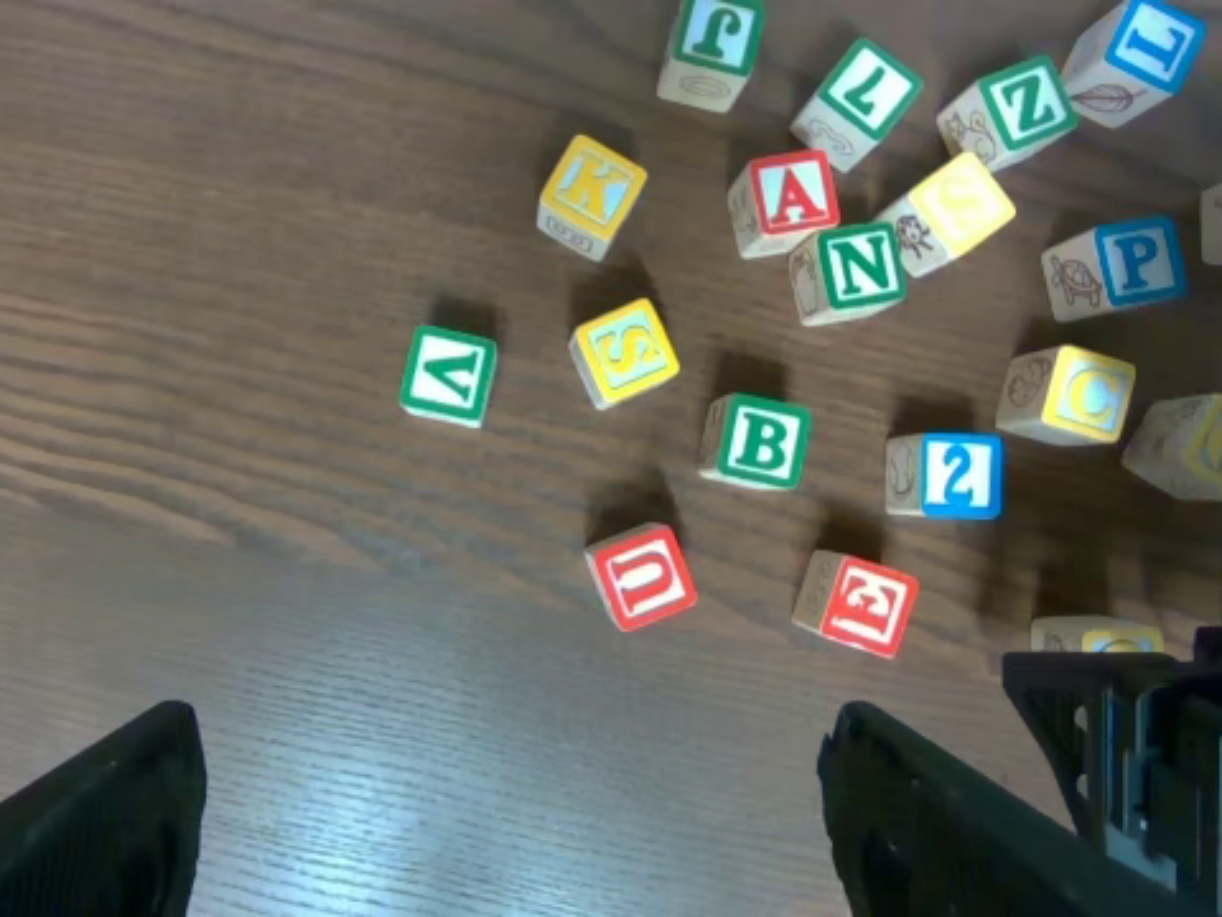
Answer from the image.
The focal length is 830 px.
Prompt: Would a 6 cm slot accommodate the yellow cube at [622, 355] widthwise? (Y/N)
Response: Y.

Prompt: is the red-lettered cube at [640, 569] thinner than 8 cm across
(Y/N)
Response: Y.

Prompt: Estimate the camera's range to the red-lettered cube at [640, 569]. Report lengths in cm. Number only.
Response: 29.4

